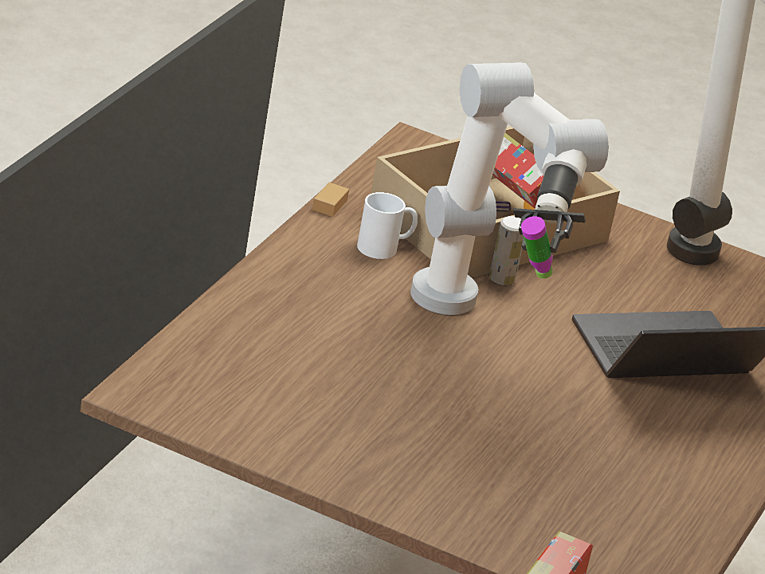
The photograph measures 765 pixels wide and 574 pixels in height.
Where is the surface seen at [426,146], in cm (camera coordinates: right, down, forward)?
(9.0, -28.7, 544.8)

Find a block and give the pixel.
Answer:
(330, 199)

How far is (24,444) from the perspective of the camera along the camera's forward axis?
17.578ft

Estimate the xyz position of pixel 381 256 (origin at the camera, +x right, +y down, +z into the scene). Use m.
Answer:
(-0.002, -0.061, 5.274)

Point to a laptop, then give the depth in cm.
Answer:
[669, 344], 494.3 cm

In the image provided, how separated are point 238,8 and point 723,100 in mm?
1045

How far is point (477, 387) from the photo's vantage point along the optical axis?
4.944m

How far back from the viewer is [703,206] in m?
5.399

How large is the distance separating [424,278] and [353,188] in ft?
1.313

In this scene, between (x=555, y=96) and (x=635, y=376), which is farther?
(x=555, y=96)

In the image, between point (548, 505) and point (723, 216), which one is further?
point (723, 216)

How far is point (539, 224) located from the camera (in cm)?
471.5

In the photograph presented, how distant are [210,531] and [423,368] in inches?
35.58

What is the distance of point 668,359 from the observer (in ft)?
16.435

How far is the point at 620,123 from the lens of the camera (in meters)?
7.556

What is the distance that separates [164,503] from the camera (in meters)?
5.722

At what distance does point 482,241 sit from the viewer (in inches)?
205.99

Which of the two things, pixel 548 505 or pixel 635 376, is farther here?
pixel 635 376

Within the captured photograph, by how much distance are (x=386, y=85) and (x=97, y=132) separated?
8.084 feet
